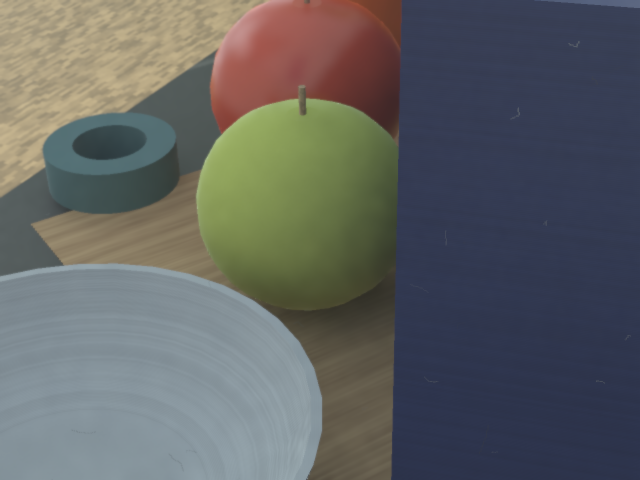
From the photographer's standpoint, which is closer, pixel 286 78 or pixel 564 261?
pixel 564 261

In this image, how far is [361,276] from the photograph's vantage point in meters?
0.371

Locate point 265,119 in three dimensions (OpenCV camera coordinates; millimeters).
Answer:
(-19, -41, 374)

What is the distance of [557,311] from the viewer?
0.227 m

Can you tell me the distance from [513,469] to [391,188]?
0.136m

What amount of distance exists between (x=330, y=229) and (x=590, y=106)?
164 millimetres

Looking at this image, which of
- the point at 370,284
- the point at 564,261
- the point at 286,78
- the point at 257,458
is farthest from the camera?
the point at 286,78

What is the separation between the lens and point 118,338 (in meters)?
0.360

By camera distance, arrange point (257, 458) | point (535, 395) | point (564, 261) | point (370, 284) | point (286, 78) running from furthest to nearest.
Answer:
point (286, 78) > point (370, 284) > point (257, 458) > point (535, 395) > point (564, 261)

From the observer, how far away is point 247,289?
38.0cm

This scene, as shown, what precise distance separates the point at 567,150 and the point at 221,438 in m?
0.166

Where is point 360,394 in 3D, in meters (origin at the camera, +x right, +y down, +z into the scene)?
(0.013, 0.051, 0.361)

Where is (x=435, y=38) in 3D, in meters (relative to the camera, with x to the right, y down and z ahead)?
(0.021, -0.037, 0.202)

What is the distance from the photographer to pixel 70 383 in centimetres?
35.5

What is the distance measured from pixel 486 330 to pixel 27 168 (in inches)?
91.23

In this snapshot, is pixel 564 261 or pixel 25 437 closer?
pixel 564 261

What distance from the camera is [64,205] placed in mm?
464

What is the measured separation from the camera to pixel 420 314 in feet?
0.777

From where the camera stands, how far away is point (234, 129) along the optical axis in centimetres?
37.9

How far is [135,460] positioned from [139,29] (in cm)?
288.8

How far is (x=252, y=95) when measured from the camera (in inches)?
17.00

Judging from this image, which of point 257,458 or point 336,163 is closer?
point 257,458

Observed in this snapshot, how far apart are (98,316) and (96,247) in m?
0.082
